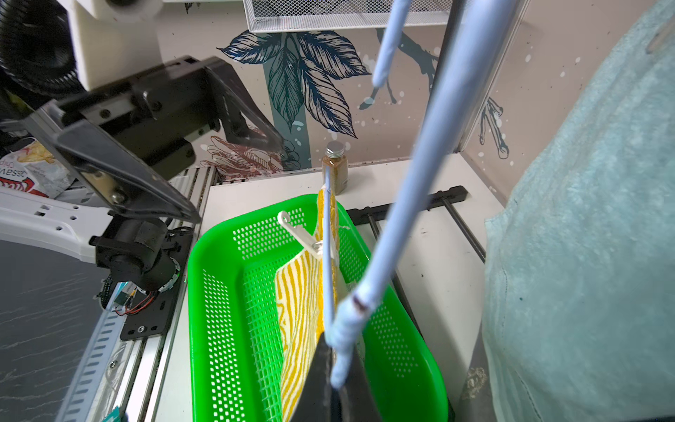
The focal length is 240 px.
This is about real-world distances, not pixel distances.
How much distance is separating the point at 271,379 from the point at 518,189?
18.33 inches

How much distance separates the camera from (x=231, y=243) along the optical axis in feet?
1.412

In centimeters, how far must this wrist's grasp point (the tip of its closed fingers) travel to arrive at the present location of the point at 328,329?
3.0

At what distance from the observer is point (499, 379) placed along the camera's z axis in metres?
0.249

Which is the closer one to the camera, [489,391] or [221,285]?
[489,391]

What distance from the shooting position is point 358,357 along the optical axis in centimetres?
7.8

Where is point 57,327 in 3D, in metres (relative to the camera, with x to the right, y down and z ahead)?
(-0.472, 0.188, 0.401)

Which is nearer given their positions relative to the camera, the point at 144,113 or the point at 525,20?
the point at 144,113

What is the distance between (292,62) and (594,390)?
2.014ft

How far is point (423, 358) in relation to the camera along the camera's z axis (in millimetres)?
286

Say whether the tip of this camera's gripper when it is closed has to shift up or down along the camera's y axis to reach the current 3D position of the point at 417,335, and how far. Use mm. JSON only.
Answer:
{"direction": "down", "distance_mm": 99}

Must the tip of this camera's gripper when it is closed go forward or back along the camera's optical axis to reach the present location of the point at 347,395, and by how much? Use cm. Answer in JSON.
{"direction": "back", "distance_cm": 3.0}

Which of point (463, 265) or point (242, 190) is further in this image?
point (242, 190)

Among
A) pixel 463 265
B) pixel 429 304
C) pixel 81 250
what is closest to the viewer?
pixel 81 250

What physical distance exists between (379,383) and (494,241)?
275 millimetres

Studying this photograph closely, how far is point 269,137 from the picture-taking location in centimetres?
19.7

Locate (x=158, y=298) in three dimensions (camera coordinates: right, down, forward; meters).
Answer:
(-0.319, 0.151, 0.425)

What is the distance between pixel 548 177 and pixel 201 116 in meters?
0.363

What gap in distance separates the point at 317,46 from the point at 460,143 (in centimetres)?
50.9

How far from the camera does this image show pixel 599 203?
17.1 cm

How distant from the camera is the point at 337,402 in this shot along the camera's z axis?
0.066m

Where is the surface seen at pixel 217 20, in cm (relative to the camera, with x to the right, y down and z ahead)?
(-22.9, -33.9, 45.8)

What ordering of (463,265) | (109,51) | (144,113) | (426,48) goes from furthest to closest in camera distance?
(426,48), (463,265), (144,113), (109,51)

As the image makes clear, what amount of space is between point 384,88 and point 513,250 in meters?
0.476

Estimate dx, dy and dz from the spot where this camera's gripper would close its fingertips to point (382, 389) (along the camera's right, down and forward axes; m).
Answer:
(0.067, 0.193, 0.247)

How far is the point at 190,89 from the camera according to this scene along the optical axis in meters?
0.183

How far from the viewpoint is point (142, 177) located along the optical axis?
0.448 feet
